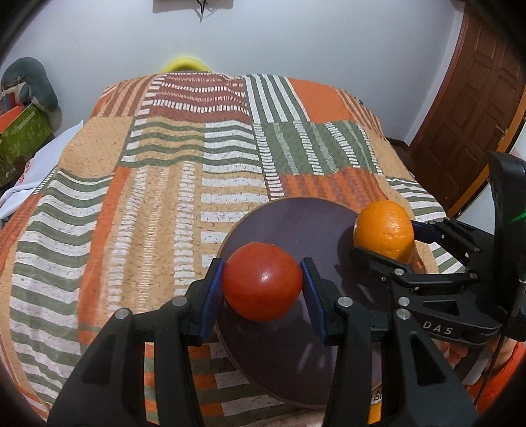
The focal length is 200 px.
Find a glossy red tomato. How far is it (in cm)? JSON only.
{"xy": [262, 281], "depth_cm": 9.4}
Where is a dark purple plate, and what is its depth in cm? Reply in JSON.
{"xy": [316, 355], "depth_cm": 12.3}
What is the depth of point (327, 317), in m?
0.07
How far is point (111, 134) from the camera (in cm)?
22.0
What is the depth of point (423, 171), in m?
1.52
